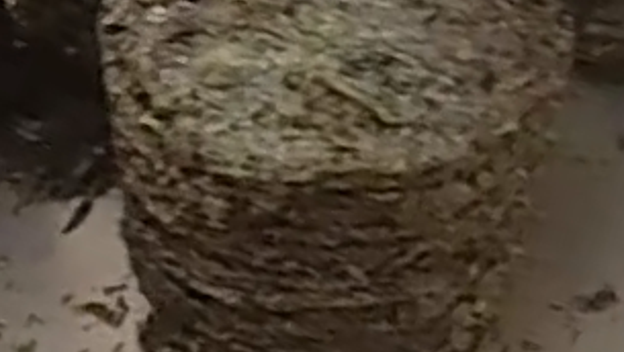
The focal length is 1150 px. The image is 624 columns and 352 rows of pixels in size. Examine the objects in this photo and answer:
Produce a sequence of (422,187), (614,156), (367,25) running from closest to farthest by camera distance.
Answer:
(422,187) < (367,25) < (614,156)

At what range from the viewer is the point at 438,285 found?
496 mm

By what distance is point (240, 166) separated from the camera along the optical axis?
433 millimetres

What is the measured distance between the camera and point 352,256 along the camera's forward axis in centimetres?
47.3

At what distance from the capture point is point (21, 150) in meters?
0.680

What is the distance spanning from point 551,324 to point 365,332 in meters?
0.119

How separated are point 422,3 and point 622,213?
20.1cm

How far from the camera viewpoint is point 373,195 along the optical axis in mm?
439

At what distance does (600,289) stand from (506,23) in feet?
0.581

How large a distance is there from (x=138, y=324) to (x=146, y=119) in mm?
170

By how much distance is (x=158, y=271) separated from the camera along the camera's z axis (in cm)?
51.8

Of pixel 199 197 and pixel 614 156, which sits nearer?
pixel 199 197

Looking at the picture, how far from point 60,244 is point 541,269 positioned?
10.27 inches

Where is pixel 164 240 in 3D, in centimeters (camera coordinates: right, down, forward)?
(-6.5, 2.9, 50.7)

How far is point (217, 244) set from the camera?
478mm

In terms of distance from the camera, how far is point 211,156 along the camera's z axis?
44.1 centimetres

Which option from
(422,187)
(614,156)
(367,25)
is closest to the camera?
(422,187)

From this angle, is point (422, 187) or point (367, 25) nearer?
point (422, 187)

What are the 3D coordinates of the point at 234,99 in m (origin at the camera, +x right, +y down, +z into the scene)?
(-0.031, -0.031, 0.460)

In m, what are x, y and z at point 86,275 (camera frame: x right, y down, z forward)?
(-0.120, 0.053, 0.614)

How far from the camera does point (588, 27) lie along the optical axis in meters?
0.658

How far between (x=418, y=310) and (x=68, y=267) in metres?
0.214
